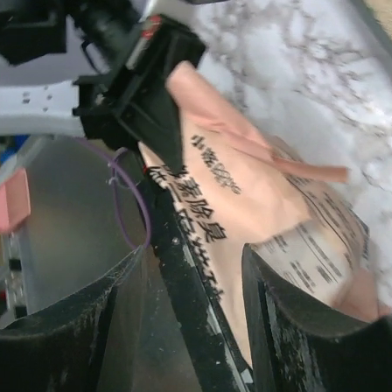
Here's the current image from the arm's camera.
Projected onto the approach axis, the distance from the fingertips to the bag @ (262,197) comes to 11.6 centimetres.
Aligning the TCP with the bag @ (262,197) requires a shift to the right.
